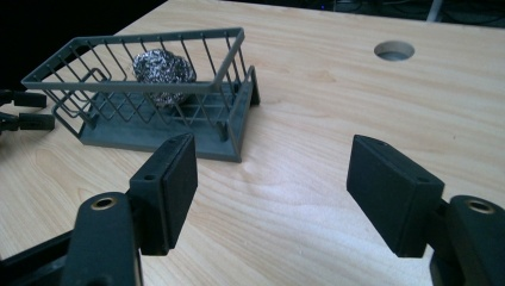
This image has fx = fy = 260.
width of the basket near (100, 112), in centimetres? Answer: I'd say 13.3 cm.
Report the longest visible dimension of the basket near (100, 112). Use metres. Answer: Maybe 0.245 m.
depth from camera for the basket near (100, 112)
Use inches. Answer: Close to 12.9 in.
